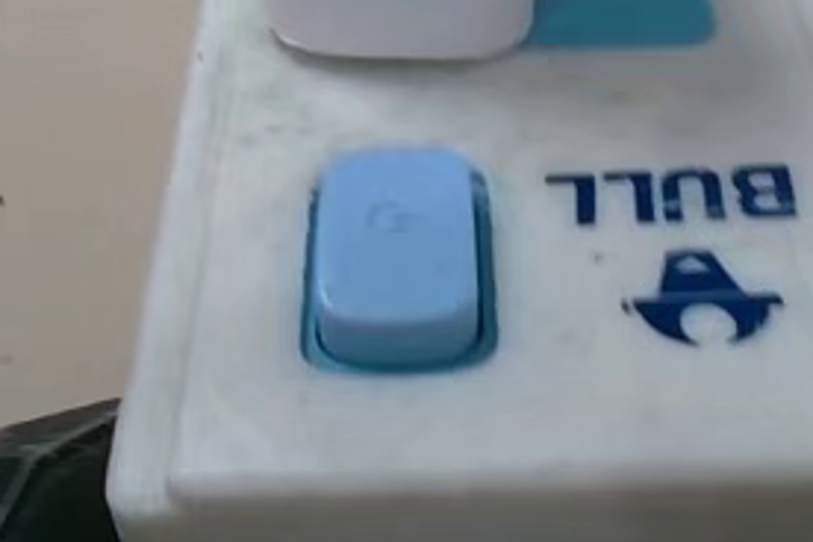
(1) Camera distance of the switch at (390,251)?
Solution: 7.7 cm
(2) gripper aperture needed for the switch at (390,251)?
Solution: 1.2 cm
